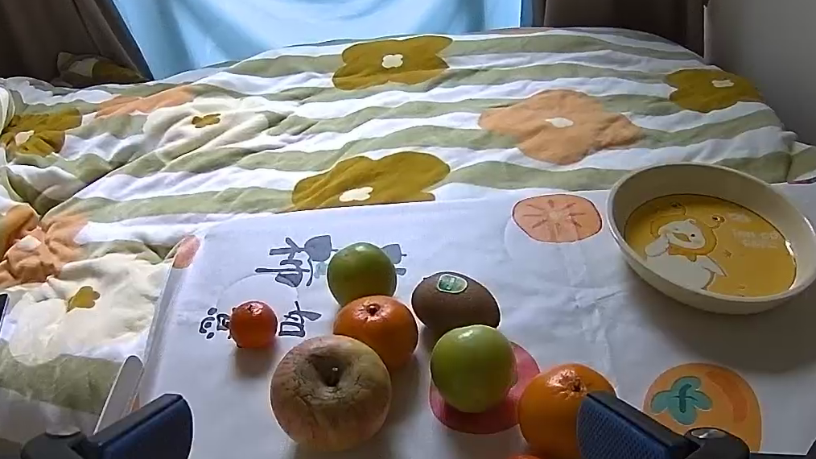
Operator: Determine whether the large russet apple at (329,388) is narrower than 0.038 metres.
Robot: no
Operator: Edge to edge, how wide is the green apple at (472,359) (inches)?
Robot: 2.1
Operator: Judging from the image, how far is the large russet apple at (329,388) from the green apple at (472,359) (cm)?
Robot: 8.9
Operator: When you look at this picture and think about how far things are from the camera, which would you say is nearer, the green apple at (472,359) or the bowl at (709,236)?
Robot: green apple
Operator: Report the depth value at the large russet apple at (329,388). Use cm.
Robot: 34.0
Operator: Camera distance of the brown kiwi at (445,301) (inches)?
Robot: 16.5
